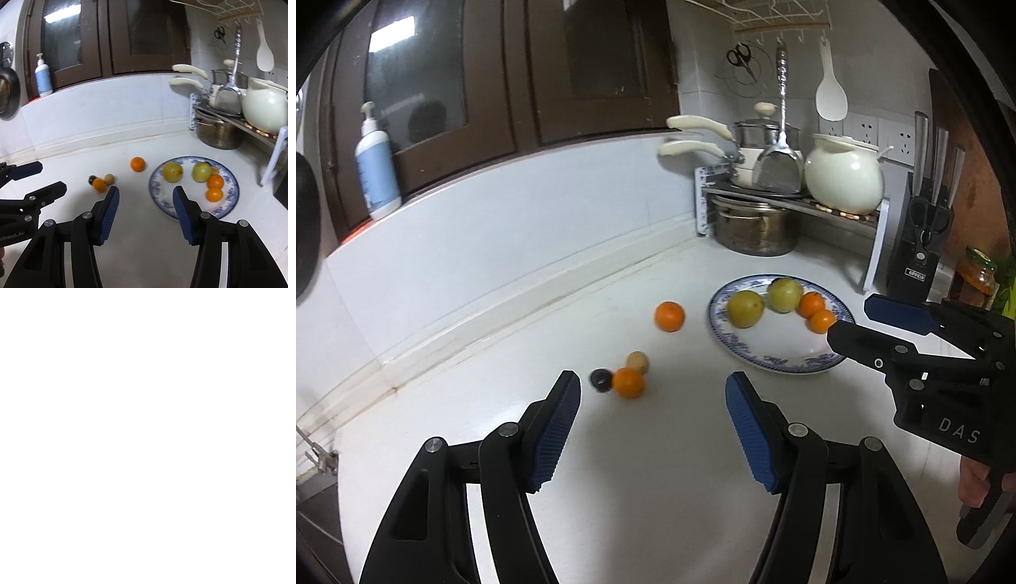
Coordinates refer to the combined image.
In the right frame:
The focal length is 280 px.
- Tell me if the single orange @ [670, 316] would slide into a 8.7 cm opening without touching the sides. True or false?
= true
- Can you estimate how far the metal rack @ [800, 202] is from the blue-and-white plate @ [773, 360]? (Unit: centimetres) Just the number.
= 30.6
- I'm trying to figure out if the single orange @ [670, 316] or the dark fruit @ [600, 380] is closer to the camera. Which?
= dark fruit
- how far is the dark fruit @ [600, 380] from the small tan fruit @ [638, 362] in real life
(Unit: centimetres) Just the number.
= 4.6
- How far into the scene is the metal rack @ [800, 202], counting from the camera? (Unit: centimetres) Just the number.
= 42.2
